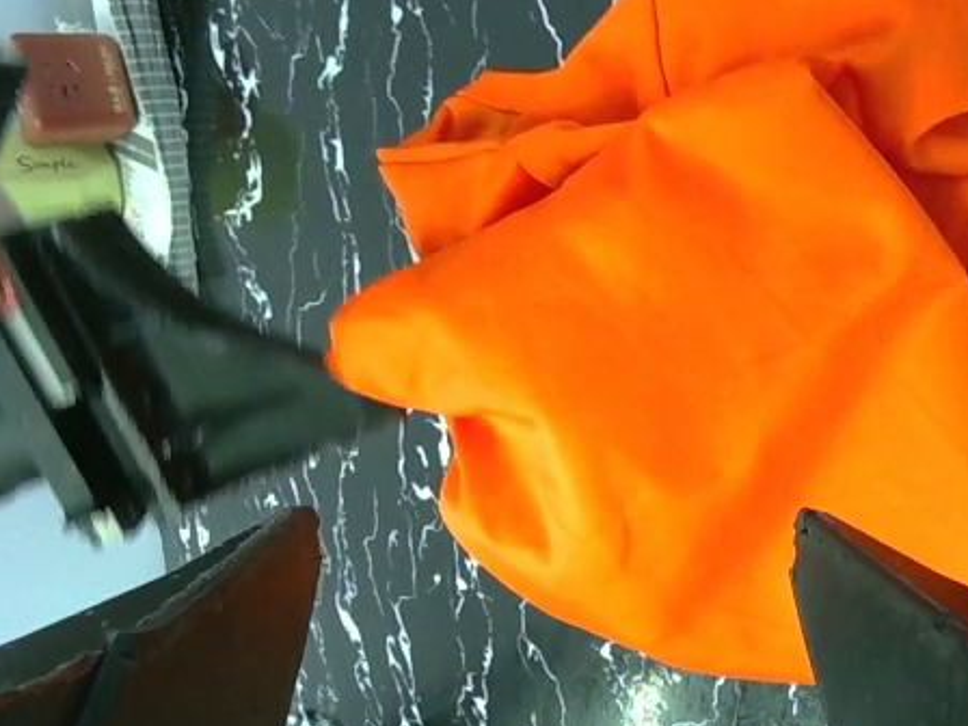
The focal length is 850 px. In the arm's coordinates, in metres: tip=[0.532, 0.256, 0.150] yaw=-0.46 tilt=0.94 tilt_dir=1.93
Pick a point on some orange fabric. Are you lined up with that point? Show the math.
Orange fabric: pixel (746, 273)
Spot straight below the gripper: (805, 422)
Error right in the image ~ -0.016 m
Error up in the image ~ 0.036 m
Image right, in the arm's axes = (cos(yaw), sin(yaw)) = (cos(-0.46), sin(-0.46)) = (0.896, -0.444)
Image up, in the arm's axes = (-sin(yaw), cos(yaw)) = (0.444, 0.896)
Move = error right * image right + error up * image up = -0.016 * (0.896, -0.444) + 0.036 * (0.444, 0.896) = (0.002, 0.039) m
Target = tip + move = (0.532, 0.256) + (0.002, 0.039) = (0.534, 0.295) m
Distance to move = sqrt(0.002**2 + 0.039**2) = 0.039 m
Lined up (within 0.02 m)? 0.039 >= 0.02, so no
